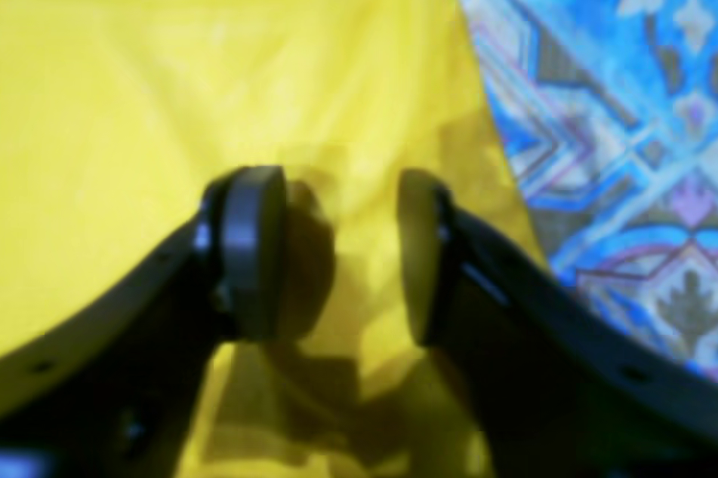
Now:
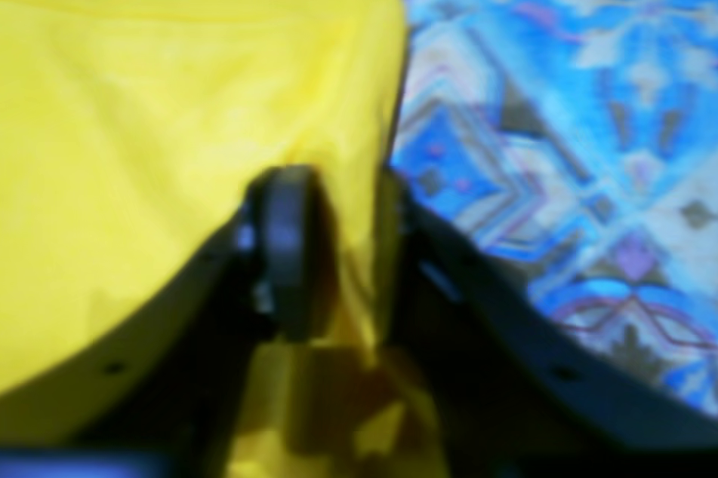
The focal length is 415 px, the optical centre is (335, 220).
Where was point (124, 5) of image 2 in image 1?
out of view
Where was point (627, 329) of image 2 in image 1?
[687, 275]
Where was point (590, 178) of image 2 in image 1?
[637, 124]
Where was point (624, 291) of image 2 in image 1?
[681, 236]
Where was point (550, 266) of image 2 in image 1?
[598, 214]
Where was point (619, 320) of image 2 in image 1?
[677, 266]
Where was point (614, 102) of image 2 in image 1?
[659, 47]
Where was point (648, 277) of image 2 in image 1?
[706, 221]
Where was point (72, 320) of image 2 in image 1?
hidden
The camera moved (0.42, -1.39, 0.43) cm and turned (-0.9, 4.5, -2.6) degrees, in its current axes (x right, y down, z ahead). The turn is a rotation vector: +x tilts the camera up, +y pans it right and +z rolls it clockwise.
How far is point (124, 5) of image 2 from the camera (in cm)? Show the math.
Match in image 1: out of view, so can't triangulate
Depth ≈ 12.4 cm
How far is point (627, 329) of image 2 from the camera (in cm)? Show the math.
Match in image 1: (687, 275)
Lens distortion: small
Without the rotation = (687, 275) rotated by (0.9, -4.5, 2.6) degrees = (631, 280)
Disparity in y = 280 - 329 = -49 px
Pixels from centre = 280 - 220 = 60 px
Depth = (focal length × move down - pixels from centre × move ahead) / disparity = (415 × (-1.39) - 60 × 0.43) / (-49) = (-576.85 - 25.8) / (-49) = -602.65 / (-49) = 12.3 cm
